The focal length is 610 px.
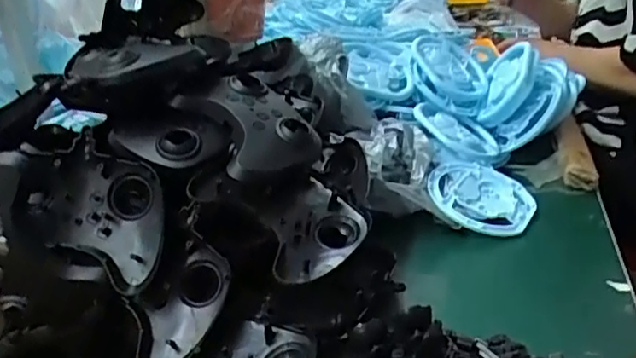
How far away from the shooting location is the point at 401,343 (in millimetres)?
408

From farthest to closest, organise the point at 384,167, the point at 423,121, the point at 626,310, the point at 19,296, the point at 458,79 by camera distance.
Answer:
1. the point at 458,79
2. the point at 423,121
3. the point at 384,167
4. the point at 626,310
5. the point at 19,296

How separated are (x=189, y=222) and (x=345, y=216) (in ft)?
0.370

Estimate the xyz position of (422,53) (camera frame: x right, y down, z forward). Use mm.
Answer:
(128, -155, 750)

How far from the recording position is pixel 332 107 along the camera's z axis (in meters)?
0.607

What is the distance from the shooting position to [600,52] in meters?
1.026

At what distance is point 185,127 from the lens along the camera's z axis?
47.7 centimetres

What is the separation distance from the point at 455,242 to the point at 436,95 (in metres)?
0.223

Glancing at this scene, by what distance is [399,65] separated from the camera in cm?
73.9

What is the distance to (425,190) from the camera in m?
0.573

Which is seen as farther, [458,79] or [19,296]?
[458,79]

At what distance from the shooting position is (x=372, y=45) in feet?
2.528

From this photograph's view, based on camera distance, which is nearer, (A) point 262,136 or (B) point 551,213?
(A) point 262,136

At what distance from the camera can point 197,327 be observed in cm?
41.1

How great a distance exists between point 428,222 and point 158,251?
27.1cm

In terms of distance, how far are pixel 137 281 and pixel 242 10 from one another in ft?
1.192

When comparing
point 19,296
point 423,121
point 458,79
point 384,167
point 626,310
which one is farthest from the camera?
point 458,79

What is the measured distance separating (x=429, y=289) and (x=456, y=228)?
97 mm

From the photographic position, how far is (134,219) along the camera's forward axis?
16.77 inches

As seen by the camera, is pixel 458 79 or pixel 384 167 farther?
pixel 458 79

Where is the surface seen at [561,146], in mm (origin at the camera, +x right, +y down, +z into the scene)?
(275, -37, 690)

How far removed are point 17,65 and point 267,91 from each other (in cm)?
55.1

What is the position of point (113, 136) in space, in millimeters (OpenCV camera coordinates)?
(-160, -33, 480)
